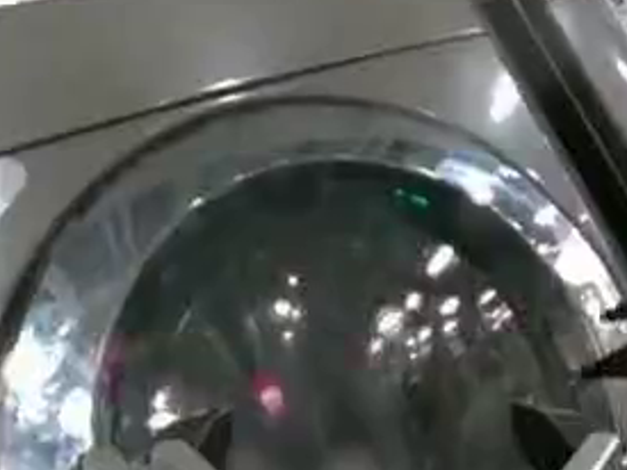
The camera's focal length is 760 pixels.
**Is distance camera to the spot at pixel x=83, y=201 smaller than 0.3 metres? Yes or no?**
No

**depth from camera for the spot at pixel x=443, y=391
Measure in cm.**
It's roughly 65.4 centimetres from the lens.

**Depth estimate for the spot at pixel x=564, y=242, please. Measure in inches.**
About 27.0 inches from the camera.

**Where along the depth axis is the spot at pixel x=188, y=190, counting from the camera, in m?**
Close to 0.614 metres.

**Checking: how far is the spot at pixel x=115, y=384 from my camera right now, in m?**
The camera is 0.569 metres from the spot at pixel x=115, y=384.

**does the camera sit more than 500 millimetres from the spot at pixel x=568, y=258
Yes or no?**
Yes

